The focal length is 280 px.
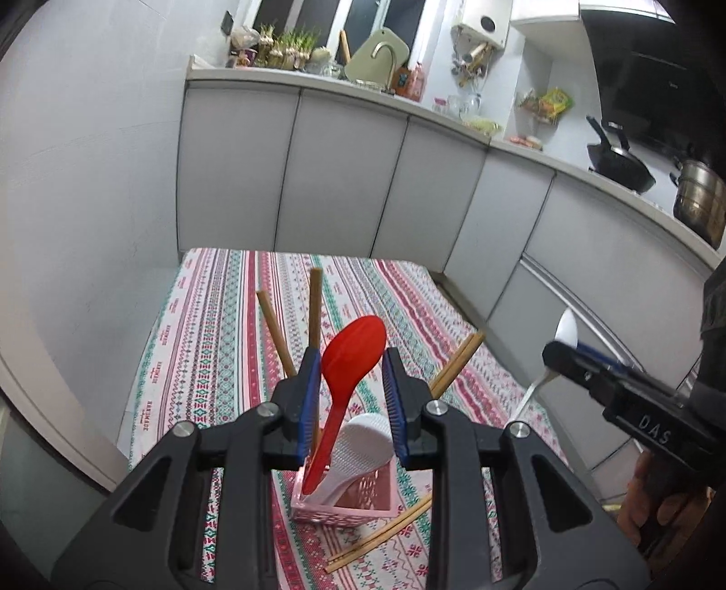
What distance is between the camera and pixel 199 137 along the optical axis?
2.201ft

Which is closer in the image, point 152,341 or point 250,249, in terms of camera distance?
point 152,341

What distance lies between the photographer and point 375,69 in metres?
0.943

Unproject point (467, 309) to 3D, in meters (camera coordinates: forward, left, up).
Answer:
(1.070, -0.469, -0.083)

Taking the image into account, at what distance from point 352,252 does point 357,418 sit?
3.012ft

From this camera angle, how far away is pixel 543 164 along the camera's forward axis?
69.6 cm

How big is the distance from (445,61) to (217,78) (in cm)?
119.3

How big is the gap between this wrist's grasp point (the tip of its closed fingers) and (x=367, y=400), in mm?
226

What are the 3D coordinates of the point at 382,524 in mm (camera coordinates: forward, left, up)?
(197, -30, -227)

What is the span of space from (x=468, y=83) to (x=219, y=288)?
158.1 centimetres

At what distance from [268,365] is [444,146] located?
956mm

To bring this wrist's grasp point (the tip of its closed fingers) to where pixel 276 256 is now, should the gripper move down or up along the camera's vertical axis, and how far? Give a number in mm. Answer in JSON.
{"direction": "up", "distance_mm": 102}

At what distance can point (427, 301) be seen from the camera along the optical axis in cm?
57.4

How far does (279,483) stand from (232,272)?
1.234 feet

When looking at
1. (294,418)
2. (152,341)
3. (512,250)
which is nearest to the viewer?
(294,418)

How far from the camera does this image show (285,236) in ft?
3.119

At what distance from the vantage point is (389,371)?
0.103 meters

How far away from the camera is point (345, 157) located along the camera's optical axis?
0.849 meters

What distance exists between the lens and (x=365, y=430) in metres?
0.167

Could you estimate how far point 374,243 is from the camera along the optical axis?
106.4cm

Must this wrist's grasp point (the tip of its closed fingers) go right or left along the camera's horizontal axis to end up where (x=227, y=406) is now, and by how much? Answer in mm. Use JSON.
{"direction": "left", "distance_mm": 136}

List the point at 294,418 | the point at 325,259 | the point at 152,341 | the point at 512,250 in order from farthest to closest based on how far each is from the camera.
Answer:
the point at 512,250 > the point at 325,259 > the point at 152,341 > the point at 294,418

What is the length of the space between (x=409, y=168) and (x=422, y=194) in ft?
0.398

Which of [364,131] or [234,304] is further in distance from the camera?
[364,131]

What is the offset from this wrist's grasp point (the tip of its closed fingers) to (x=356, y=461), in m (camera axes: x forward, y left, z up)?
(0.041, -0.004, -0.088)

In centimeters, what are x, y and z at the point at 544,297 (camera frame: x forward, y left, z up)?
(72.9, -60.4, -2.7)

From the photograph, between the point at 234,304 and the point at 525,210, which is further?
the point at 525,210
